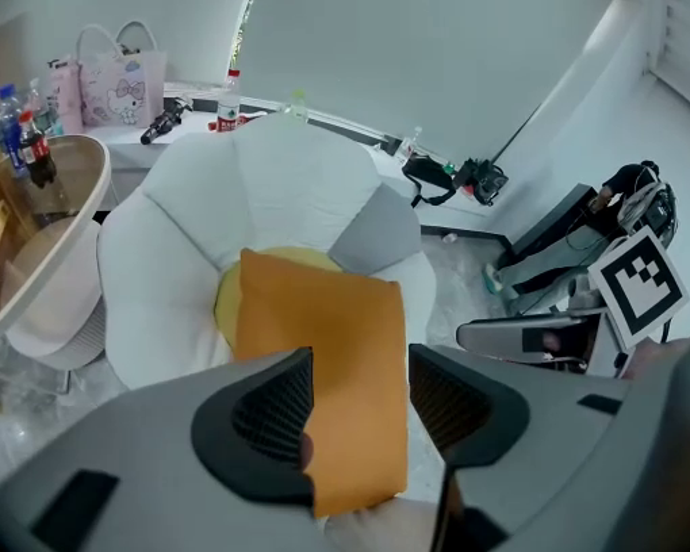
Q1. From the camera, how far is point column 440, row 233?
A1. Approx. 57.1 inches

Q2. please estimate depth for the orange cushion at column 329, row 353
A2. Approx. 14.0 inches

Q3. If I'm looking through this camera, how far away is point column 405, row 122?
A3. Approx. 31.0 inches

Q4. Which is farther out, point column 524, row 245 or point column 284, row 180?
A4. Point column 524, row 245

Q5. point column 452, row 382 vs point column 536, row 232, which is further away
A5. Point column 536, row 232

Q6. So how far away from us is point column 453, row 265 in this picture?
A6. Approx. 52.5 inches

